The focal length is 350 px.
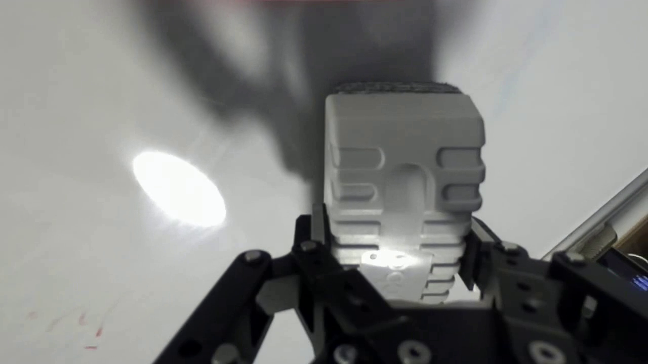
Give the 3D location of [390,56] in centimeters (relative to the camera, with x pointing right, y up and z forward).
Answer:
(3.5, 6.1, 17.0)

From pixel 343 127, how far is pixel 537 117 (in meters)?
0.160

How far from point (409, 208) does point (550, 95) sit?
0.473 ft

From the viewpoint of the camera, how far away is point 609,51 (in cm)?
20.5

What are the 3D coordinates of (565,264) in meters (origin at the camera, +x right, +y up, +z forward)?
(0.081, -0.027, 0.114)

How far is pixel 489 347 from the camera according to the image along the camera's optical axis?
0.271ft

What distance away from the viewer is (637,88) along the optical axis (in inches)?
8.99

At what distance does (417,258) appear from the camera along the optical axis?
5.77 inches

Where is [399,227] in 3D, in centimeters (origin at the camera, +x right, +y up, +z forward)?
(3.3, -1.9, 14.1)

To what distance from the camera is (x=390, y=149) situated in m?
0.131

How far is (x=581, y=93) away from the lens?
0.719 feet

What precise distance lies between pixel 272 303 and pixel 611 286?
0.343 ft

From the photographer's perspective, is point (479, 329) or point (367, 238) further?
point (367, 238)

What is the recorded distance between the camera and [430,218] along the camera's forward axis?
140 millimetres

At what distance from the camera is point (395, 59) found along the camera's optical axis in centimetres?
17.1

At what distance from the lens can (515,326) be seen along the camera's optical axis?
80mm

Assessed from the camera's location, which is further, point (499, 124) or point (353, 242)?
point (499, 124)

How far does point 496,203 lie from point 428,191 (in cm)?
15.6

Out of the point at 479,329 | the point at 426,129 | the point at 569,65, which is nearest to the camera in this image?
the point at 479,329

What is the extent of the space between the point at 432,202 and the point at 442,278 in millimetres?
39

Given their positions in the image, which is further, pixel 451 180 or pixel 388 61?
pixel 388 61

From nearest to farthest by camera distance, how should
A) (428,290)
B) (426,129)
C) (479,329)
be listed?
(479,329) < (426,129) < (428,290)

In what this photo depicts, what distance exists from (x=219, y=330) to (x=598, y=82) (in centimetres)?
25.8
